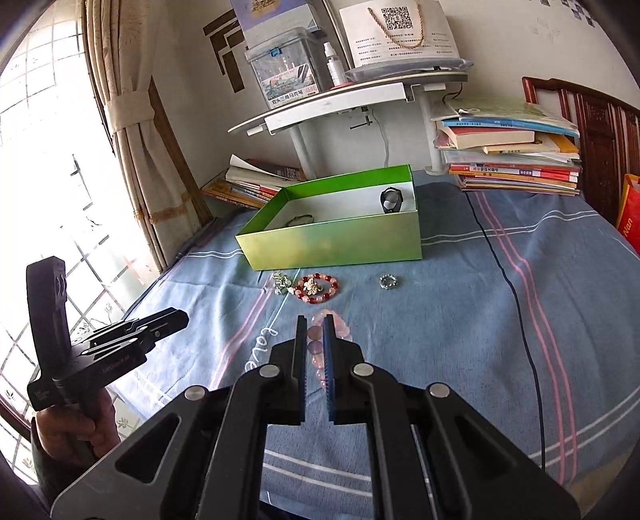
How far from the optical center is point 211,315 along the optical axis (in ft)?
1.151

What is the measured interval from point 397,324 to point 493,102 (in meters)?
0.538

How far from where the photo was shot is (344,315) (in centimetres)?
27.6

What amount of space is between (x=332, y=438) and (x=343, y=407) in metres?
0.144

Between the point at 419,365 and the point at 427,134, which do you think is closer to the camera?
the point at 419,365

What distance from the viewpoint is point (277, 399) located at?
67 millimetres

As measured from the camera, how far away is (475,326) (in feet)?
0.659

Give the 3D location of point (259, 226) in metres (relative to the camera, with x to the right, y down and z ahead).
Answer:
(-0.104, -0.061, 0.434)

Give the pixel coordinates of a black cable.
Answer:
(515, 296)

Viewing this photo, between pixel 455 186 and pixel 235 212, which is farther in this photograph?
pixel 235 212

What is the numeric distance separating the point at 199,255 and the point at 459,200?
584 millimetres

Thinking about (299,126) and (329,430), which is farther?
(299,126)

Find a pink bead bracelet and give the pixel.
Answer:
(334, 325)

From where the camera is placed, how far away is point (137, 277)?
0.602 metres

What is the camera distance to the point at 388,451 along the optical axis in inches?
1.70

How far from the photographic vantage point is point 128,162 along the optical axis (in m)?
0.416

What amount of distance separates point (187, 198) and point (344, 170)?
0.454m

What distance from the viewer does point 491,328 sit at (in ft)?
0.622

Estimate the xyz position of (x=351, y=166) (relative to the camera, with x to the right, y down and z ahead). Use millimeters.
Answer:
(100, -271, 676)
